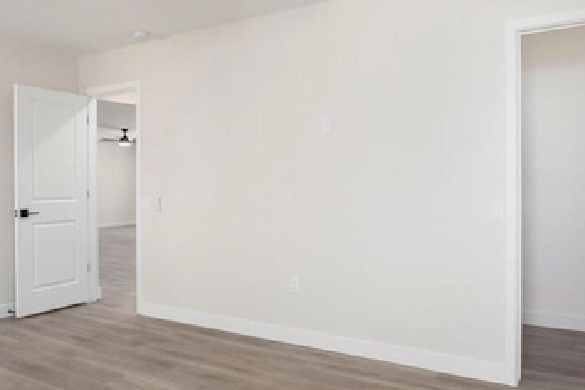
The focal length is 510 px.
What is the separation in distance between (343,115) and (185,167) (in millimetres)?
1653

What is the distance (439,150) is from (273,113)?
1.40 m

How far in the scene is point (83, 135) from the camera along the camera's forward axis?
5342 millimetres

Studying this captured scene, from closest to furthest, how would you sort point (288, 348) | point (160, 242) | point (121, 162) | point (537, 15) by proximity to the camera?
point (537, 15), point (288, 348), point (160, 242), point (121, 162)

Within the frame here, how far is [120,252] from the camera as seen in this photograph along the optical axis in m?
8.90

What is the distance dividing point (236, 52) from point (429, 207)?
2099 mm

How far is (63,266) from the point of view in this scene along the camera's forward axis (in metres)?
5.09

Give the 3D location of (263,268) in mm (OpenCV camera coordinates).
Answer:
(-245, 606, 4196)

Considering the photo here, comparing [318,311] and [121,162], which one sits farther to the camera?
[121,162]

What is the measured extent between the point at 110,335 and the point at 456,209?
9.73 feet

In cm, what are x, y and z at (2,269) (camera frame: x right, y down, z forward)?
(-279, 72, 484)

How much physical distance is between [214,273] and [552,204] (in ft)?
10.0

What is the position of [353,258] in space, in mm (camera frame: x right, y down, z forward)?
(452, 466, 3751)

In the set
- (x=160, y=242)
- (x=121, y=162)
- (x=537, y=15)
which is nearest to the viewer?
(x=537, y=15)

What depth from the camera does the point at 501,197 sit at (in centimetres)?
320

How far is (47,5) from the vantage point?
3.91 metres

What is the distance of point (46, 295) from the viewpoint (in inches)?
194

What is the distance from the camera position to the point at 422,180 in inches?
136

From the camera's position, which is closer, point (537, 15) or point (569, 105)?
point (537, 15)

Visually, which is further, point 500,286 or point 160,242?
point 160,242

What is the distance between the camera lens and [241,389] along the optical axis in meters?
3.12

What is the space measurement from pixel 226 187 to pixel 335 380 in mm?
1906

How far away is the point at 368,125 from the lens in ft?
12.0
